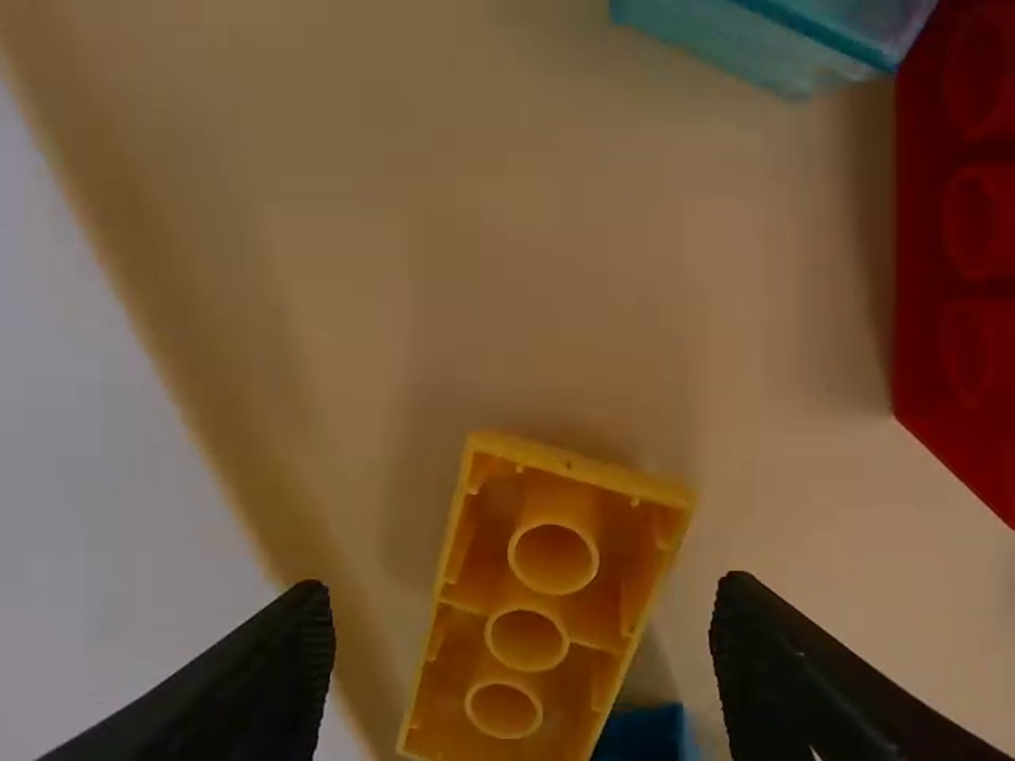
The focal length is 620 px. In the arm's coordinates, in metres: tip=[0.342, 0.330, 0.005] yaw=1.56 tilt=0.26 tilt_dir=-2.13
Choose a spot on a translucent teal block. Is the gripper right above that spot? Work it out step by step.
Translucent teal block: pixel (777, 32)
Spot straight below the gripper: (524, 611)
Error right in the picture ≈ 0.028 m
Error up in the picture ≈ 0.078 m
Picture right, in the arm's axes = (cos(yaw), sin(yaw)) = (cos(1.56), sin(1.56)) = (0.011, 1.000)
Picture up, in the arm's axes = (-sin(yaw), cos(yaw)) = (-1.000, 0.011)
Move = error right × picture right + error up × picture up = 0.028 × (0.011, 1.000) + 0.078 × (-1.000, 0.011) = (-0.078, 0.029) m
New position = tip + move = (0.342, 0.330) + (-0.078, 0.029) = (0.264, 0.359) m
Length of the move = √((-0.078)² + 0.029²) = 0.083 m
Lined up (within 0.02 m)? 0.083 ≥ 0.02, so no
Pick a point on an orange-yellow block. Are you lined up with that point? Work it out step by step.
Orange-yellow block: pixel (549, 598)
Spot straight below the gripper: (524, 611)
Error right in the picture ≈ 0.004 m
Error up in the picture ≈ 0.001 m
Picture right, in the arm's axes = (cos(yaw), sin(yaw)) = (cos(1.56), sin(1.56)) = (0.011, 1.000)
Picture up, in the arm's axes = (-sin(yaw), cos(yaw)) = (-1.000, 0.011)
Move = error right × picture right + error up × picture up = 0.004 × (0.011, 1.000) + 0.001 × (-1.000, 0.011) = (-0.001, 0.004) m
New position = tip + move = (0.342, 0.330) + (-0.001, 0.004) = (0.341, 0.334) m
Length of the move = √((-0.001)² + 0.004²) = 0.004 m
Lined up (within 0.02 m)? 0.004 < 0.02, so yes
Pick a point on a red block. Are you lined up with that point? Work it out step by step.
Red block: pixel (968, 303)
Spot straight below the gripper: (524, 611)
Error right in the picture ≈ 0.054 m
Error up in the picture ≈ 0.048 m
Picture right, in the arm's axes = (cos(yaw), sin(yaw)) = (cos(1.56), sin(1.56)) = (0.011, 1.000)
Picture up, in the arm's axes = (-sin(yaw), cos(yaw)) = (-1.000, 0.011)
Move = error right × picture right + error up × picture up = 0.054 × (0.011, 1.000) + 0.048 × (-1.000, 0.011) = (-0.047, 0.055) m
New position = tip + move = (0.342, 0.330) + (-0.047, 0.055) = (0.295, 0.385) m
Length of the move = √((-0.047)² + 0.055²) = 0.072 m
Lined up (within 0.02 m)? 0.072 ≥ 0.02, so no
